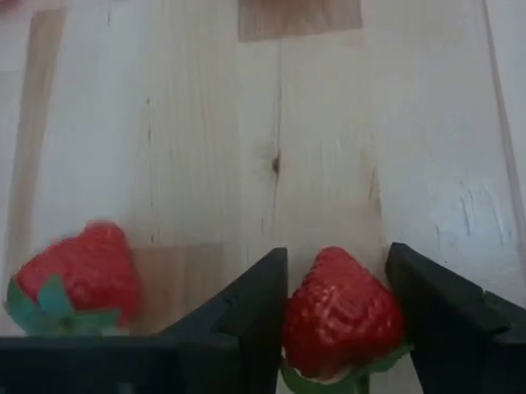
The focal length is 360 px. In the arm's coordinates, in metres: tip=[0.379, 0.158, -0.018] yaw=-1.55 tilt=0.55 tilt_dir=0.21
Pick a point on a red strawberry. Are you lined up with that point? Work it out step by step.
Red strawberry: at (340, 312)
Where the gripper would land: (340, 259)
Gap right in the image ≈ 0.001 m
Gap up in the image ≈ -0.013 m
Image right, in the arm's axes = (cos(yaw), sin(yaw)) = (cos(-1.55), sin(-1.55)) = (0.021, -1.000)
Image up, in the arm's axes = (-sin(yaw), cos(yaw)) = (1.000, 0.021)
Move = gap right × image right + gap up × image up = 0.001 × (0.021, -1.000) + (-0.013) × (1.000, 0.021) = (-0.013, -0.001) m
Target = tip + move = (0.379, 0.158) + (-0.013, -0.001) = (0.366, 0.157) m
Length of the move = √((-0.013)² + (-0.001)²) = 0.013 m
Lined up (within 0.02 m)? 0.013 < 0.02, so yes
